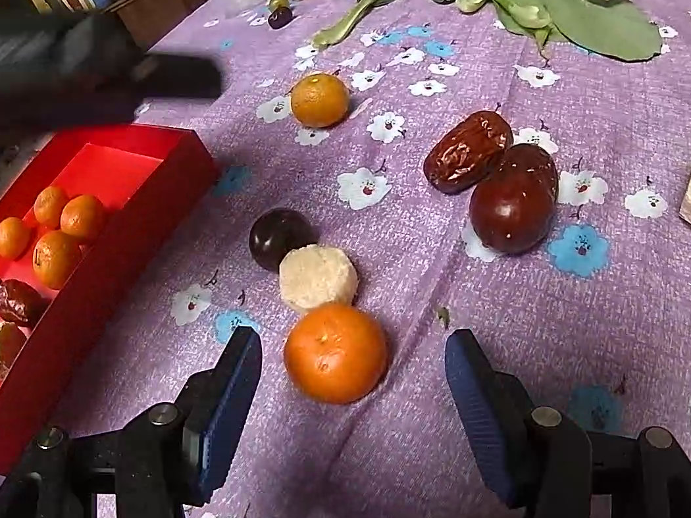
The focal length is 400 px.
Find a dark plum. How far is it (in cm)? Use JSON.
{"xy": [280, 238], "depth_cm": 16.4}
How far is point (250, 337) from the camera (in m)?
0.110
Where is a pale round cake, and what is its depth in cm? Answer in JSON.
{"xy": [318, 278], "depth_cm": 14.8}
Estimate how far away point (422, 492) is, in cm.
10.6
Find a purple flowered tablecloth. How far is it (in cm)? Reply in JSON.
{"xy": [654, 317], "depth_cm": 11.5}
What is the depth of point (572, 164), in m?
0.166
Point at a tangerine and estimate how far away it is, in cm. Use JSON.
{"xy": [336, 351], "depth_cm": 11.9}
